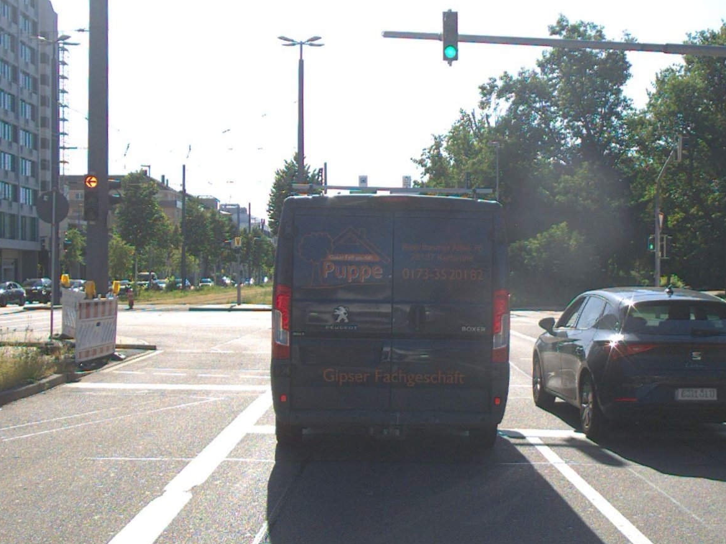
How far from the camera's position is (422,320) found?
8182mm

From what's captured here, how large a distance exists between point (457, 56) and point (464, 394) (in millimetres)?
10180

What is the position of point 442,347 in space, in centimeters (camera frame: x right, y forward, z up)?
(65, 822, -59)

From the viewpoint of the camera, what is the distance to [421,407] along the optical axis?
27.1 feet

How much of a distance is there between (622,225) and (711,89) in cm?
1423

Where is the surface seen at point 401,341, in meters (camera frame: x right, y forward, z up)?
(0.32, 8.27, -0.55)

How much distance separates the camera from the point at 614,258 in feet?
207

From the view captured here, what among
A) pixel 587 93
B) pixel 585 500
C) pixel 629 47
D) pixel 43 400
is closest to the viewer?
pixel 585 500

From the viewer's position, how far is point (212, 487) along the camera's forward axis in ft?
23.8

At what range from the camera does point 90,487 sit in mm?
7223

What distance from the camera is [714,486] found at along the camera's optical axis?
7.35m

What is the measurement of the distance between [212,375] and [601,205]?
166 feet

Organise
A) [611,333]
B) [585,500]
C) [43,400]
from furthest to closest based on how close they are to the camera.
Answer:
[43,400] → [611,333] → [585,500]

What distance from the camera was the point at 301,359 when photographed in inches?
324

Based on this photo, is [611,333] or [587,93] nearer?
[611,333]

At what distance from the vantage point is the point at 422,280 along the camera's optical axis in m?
8.20

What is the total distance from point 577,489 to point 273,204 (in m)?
48.5

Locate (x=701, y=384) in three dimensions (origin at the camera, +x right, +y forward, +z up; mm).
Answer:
(3056, 8930, -972)

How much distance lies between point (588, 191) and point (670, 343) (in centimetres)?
4895

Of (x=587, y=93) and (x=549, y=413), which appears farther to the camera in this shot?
(x=587, y=93)

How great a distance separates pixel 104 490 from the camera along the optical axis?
7.19 meters

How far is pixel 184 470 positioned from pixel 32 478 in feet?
3.66

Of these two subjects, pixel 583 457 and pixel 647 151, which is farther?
pixel 647 151
